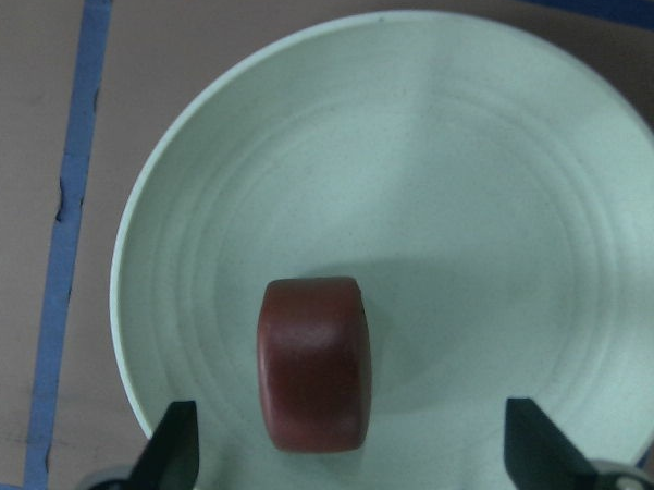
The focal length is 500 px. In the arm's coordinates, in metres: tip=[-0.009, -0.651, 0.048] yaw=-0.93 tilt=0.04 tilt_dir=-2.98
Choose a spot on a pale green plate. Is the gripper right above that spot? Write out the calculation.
Pale green plate: at (437, 158)
Where the gripper would land: (347, 411)
Error right in the image ≈ 0.035 m
Error up in the image ≈ 0.079 m
Image right, in the arm's axes = (cos(yaw), sin(yaw)) = (cos(-0.93), sin(-0.93)) = (0.598, -0.802)
Image up, in the arm's axes = (-sin(yaw), cos(yaw)) = (0.802, 0.598)
Move = error right · image right + error up · image up = 0.035 · (0.598, -0.802) + 0.079 · (0.802, 0.598) = (0.084, 0.019) m
Target = tip + move = (-0.009, -0.651) + (0.084, 0.019) = (0.075, -0.632) m
Distance to move = √(0.084² + 0.019²) = 0.086 m
Lined up (within 0.02 m)? 0.086 ≥ 0.02, so no
